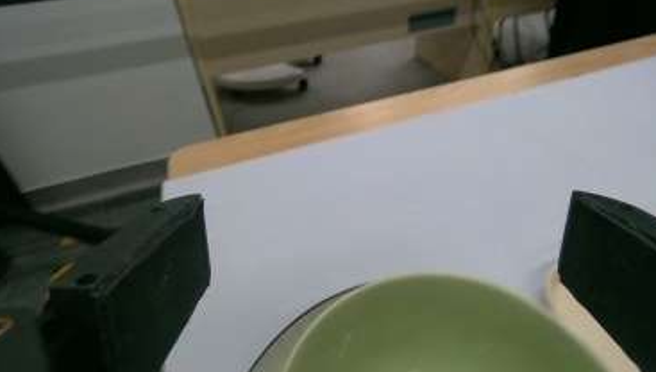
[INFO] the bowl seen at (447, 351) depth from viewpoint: 17.6 centimeters
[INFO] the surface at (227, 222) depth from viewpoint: 31.8 centimeters
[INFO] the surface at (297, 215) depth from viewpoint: 31.7 centimeters
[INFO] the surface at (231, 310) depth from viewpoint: 25.1 centimeters
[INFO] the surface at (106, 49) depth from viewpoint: 117.0 centimeters
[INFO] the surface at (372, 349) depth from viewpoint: 17.4 centimeters
